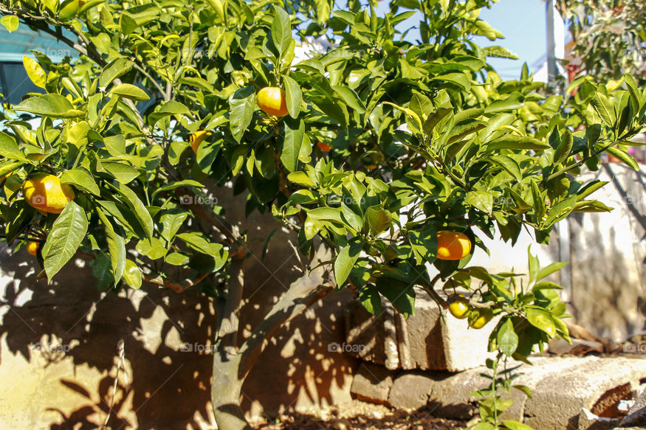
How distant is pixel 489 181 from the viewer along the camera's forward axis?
172 centimetres

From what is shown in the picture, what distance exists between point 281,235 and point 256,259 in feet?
0.69

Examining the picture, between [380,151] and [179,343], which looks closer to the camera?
[380,151]

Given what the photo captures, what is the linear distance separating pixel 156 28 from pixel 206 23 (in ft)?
1.13

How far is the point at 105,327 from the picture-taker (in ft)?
9.41

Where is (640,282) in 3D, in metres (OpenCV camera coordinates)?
(2.76, 0.58, 4.80)

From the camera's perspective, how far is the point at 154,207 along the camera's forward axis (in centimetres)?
185

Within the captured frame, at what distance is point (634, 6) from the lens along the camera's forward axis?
14.0 ft

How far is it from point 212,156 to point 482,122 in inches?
36.1

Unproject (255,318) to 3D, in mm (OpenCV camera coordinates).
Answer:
(-391, 607, 3256)

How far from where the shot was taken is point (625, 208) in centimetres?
488

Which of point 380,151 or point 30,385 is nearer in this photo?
point 380,151

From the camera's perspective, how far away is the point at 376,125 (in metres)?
1.90

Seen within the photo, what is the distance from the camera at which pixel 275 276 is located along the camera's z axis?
3336mm

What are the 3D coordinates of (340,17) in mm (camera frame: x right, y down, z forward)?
(66, -732, 2063)

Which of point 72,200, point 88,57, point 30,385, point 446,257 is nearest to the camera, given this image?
point 72,200

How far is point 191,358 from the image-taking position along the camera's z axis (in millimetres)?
3056

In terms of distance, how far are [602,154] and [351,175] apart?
4.37 meters

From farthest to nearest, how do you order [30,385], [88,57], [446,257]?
[30,385]
[88,57]
[446,257]

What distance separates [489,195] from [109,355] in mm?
2201

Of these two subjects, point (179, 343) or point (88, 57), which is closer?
point (88, 57)

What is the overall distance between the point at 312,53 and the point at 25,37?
2515mm

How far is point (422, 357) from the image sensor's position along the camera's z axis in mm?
3233
